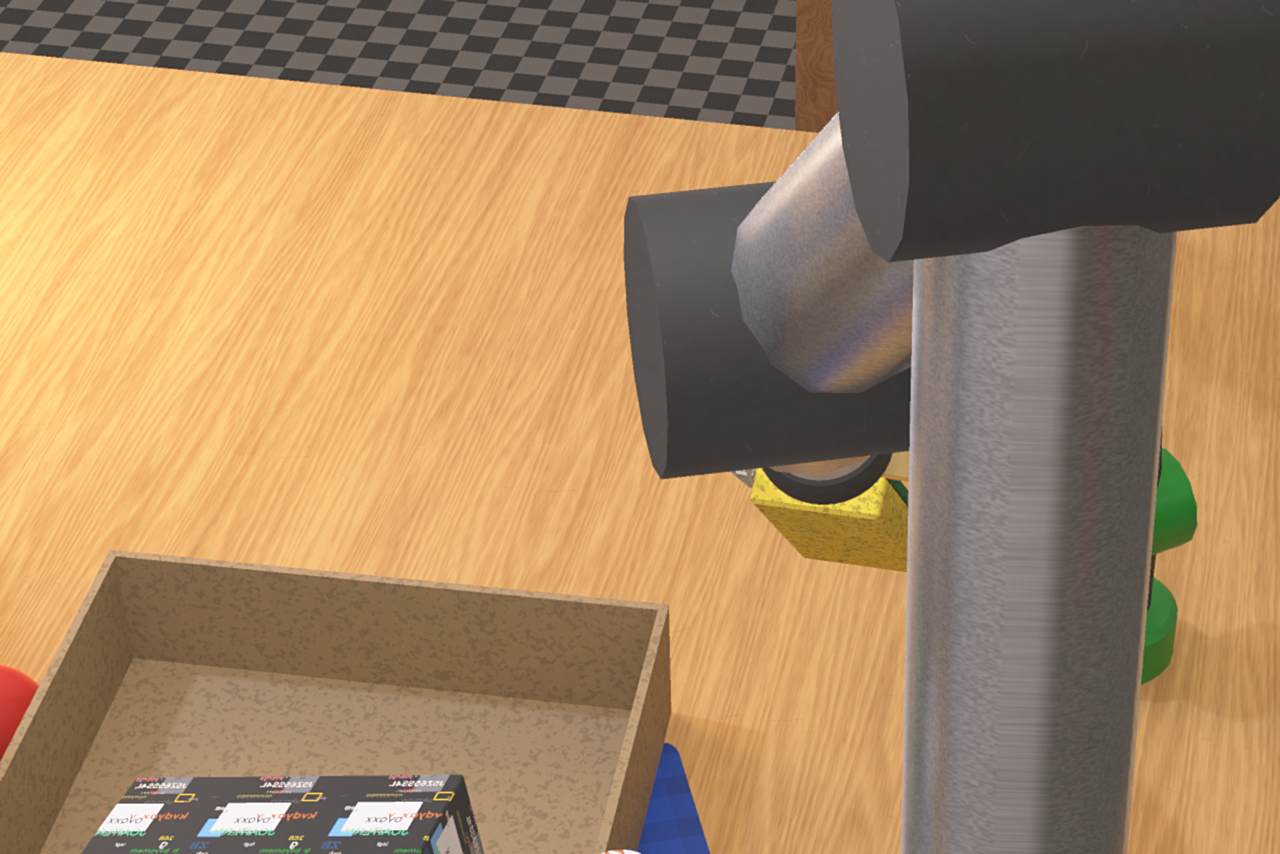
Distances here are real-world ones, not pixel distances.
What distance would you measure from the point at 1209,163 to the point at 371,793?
53.3 centimetres

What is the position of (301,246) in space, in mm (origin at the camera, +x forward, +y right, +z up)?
(1838, -223, 119)

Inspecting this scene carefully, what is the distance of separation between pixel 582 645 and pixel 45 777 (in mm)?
280

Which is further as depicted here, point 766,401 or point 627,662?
point 627,662

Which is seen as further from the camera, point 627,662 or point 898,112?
point 627,662

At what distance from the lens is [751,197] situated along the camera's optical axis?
3.399 ft

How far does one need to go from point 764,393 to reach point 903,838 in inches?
6.80

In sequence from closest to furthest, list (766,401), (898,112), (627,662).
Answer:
(898,112) → (766,401) → (627,662)

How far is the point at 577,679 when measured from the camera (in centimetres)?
146.3

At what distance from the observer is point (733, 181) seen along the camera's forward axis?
189.0 cm

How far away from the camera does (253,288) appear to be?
180.0cm

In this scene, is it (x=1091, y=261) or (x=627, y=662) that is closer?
(x=1091, y=261)

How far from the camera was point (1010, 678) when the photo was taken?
3.078 feet

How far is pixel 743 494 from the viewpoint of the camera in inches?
63.70

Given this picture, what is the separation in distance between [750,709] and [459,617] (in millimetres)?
162

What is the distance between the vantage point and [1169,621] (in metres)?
1.470

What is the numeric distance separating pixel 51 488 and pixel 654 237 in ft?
2.367

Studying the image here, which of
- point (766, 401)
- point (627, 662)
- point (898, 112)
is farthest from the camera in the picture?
point (627, 662)

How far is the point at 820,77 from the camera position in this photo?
305.6 cm

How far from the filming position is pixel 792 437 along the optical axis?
1032mm

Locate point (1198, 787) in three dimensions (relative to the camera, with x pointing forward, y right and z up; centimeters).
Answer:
(141.8, 28.4, -18.3)

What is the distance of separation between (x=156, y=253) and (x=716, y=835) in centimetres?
64.8

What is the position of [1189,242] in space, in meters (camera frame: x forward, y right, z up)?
(1.817, 0.358, 0.120)
